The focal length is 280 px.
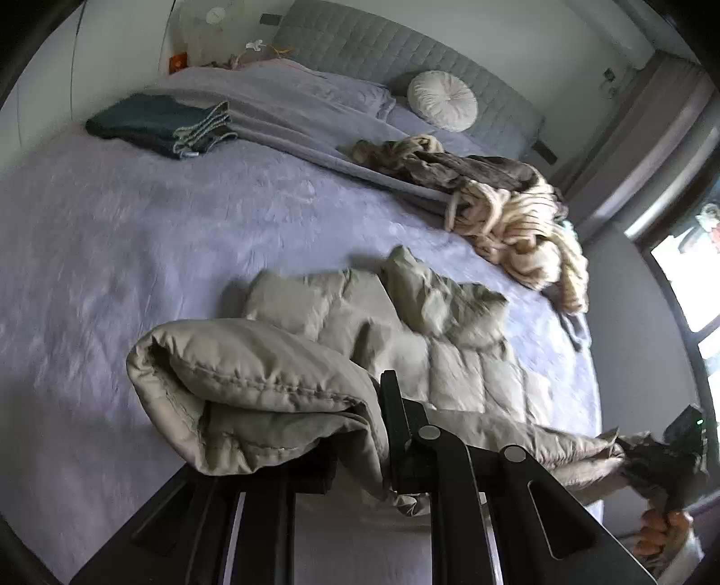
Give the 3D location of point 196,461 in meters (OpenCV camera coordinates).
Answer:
(-0.041, 0.039, 0.052)

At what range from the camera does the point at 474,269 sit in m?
0.608

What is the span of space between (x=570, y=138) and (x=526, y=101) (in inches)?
17.75

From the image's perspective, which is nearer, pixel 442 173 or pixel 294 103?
pixel 442 173

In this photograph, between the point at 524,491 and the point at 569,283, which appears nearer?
the point at 524,491

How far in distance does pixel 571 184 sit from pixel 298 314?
73.69 inches

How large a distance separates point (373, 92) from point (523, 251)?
1046 mm

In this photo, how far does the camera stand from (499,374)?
0.404m

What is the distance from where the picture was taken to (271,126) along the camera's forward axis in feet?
1.828

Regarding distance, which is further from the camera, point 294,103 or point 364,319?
point 294,103

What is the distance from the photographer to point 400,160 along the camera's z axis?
565 millimetres

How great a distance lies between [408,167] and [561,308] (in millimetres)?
589

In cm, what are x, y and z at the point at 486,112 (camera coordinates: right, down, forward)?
(68.2, -104.9, 112.6)

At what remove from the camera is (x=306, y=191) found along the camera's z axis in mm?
501

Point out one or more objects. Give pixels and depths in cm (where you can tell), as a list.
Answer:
- round pillow (443, 100): 101.7 cm
- beige quilted puffer jacket (405, 324): 40.5 cm
- cream striped garment (518, 225): 58.3 cm
- window (693, 279)
- purple bedspread (135, 234): 28.9 cm
- folded dark green garment (158, 124): 38.6 cm

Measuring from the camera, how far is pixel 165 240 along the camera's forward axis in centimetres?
31.1

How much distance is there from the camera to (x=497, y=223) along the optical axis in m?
0.600

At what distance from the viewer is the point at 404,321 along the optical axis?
405mm
